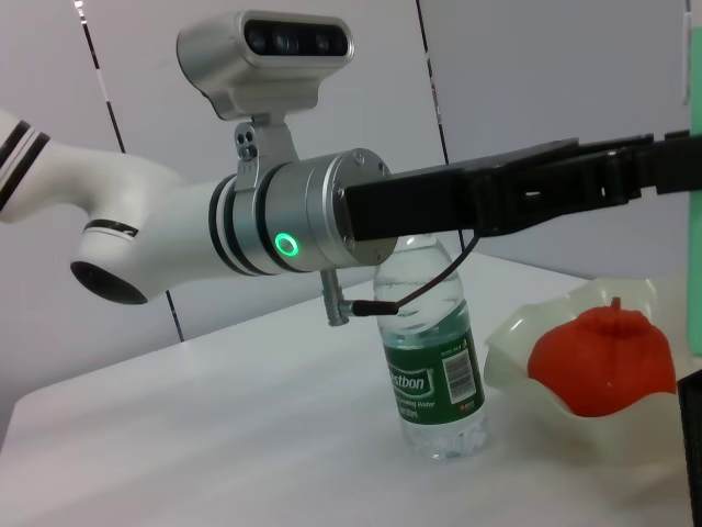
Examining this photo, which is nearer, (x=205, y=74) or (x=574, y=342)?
(x=205, y=74)

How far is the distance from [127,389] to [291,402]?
22.1 centimetres

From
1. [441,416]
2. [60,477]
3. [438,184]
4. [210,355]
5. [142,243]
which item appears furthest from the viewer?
[210,355]

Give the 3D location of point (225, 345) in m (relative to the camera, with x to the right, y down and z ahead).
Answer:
(-0.157, 0.094, 0.783)

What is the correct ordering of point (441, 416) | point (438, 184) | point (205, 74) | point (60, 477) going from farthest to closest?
1. point (60, 477)
2. point (441, 416)
3. point (205, 74)
4. point (438, 184)

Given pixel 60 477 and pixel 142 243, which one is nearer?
pixel 142 243

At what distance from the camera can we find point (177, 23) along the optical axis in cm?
75.7

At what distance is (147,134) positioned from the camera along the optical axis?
769mm

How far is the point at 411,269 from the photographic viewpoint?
0.411 meters

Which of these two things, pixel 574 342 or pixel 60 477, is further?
pixel 60 477

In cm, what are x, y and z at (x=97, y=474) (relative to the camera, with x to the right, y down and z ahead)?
(-20.9, 16.7, 53.5)

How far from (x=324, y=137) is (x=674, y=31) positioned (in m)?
0.428

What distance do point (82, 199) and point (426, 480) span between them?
0.275 m

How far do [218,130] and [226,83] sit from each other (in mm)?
506

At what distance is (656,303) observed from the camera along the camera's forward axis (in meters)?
0.515

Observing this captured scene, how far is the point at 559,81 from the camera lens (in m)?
0.678

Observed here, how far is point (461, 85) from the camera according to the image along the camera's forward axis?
0.833 m

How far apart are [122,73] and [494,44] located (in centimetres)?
41.6

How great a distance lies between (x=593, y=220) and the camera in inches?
27.49

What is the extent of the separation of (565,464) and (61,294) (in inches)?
23.53

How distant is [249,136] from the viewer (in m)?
0.328

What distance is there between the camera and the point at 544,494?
1.283 feet

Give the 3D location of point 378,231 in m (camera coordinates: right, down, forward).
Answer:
(0.009, -0.014, 0.282)
